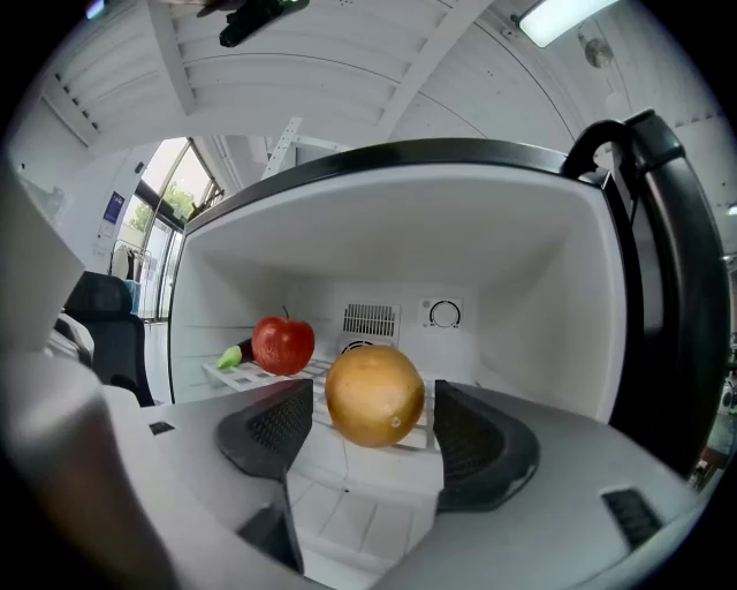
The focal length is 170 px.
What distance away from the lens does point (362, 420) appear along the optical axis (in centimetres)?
7.0

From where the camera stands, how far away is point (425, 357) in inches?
9.70

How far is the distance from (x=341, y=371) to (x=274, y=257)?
0.19m

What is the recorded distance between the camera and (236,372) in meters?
0.16

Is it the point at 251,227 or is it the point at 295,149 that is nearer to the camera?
the point at 251,227

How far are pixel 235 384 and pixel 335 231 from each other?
6.94 inches

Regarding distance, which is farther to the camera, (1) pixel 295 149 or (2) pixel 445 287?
(1) pixel 295 149

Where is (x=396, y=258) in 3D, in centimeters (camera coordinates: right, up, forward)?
(2.8, 3.7, 17.4)

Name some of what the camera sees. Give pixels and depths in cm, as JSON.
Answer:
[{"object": "red apple", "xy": [283, 345], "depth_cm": 17.6}, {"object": "orange", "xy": [374, 394], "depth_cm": 7.2}]

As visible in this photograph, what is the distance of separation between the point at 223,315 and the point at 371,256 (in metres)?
0.23

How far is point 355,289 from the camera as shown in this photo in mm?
296

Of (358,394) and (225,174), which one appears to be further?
(225,174)

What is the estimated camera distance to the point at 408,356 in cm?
25.5

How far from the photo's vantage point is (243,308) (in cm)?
24.0

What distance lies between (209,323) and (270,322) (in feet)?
0.34

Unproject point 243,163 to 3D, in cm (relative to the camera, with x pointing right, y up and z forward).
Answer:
(-351.7, 368.6, 352.9)

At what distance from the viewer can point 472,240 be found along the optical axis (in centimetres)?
11.1

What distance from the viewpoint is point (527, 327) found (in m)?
0.11
